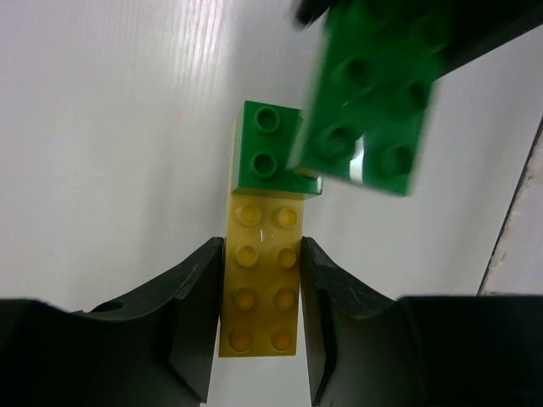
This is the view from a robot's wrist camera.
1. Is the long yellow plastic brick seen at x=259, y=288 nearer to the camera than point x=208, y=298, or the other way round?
Point x=208, y=298, by the look of it.
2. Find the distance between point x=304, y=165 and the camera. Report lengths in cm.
That's 8.6 centimetres.
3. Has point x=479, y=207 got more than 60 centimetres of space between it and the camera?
No.
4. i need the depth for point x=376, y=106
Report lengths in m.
The depth is 0.084 metres.
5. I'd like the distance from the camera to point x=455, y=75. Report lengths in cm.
Estimated at 28.4 centimetres.
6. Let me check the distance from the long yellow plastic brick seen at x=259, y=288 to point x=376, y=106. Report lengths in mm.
About 83 millimetres.
